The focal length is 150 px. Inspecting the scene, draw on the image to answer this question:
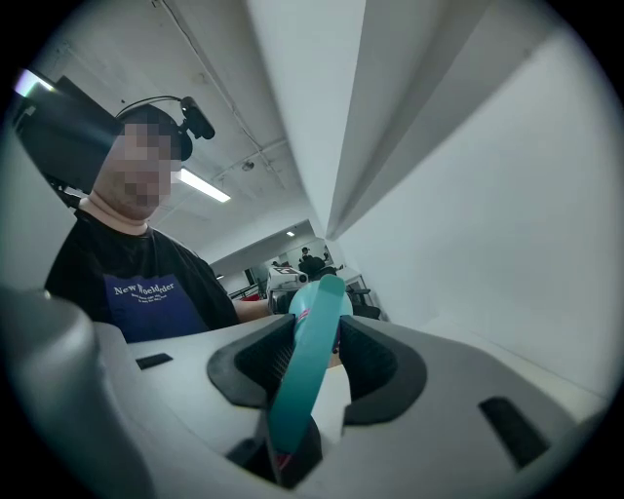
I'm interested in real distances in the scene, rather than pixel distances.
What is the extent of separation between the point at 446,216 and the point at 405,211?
194 millimetres

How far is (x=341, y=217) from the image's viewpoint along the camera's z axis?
1.598 meters

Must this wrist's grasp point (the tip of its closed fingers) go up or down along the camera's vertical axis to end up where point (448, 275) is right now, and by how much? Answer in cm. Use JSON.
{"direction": "down", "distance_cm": 4.8}

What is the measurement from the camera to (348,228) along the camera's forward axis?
154.0 centimetres

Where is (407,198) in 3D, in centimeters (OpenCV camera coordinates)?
(33.0, -16.8, 46.7)

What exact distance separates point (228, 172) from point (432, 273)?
9.801ft

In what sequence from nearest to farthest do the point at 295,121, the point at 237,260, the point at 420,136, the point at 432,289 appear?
the point at 420,136 → the point at 432,289 → the point at 295,121 → the point at 237,260

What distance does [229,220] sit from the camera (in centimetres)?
366.5

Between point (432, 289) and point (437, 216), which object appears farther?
point (432, 289)

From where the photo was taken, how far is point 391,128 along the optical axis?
358 millimetres

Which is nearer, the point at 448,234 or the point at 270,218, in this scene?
the point at 448,234

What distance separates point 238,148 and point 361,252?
249.8 cm

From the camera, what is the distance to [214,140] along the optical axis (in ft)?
5.432

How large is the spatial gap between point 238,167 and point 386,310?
297.3 cm

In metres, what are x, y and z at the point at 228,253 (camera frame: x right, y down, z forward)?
(-2.378, 0.250, 3.653)

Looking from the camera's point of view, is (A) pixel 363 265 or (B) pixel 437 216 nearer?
(B) pixel 437 216

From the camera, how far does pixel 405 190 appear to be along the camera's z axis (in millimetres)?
457

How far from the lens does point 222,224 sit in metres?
3.673

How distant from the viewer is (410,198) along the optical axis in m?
0.445

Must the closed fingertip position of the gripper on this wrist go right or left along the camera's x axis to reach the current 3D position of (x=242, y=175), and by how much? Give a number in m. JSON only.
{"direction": "left", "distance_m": 1.423}

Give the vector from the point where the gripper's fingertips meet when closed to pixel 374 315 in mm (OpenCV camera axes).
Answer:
(568, 618, 1152)

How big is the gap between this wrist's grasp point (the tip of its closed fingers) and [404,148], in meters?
0.518

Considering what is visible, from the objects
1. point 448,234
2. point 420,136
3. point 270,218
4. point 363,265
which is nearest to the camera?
point 420,136

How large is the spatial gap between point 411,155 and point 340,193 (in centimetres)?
50.2

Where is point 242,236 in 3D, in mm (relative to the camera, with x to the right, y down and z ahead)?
(-1949, -224, 3644)

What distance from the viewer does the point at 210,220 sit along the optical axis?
3.681 m

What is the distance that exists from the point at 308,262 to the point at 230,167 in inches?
84.35
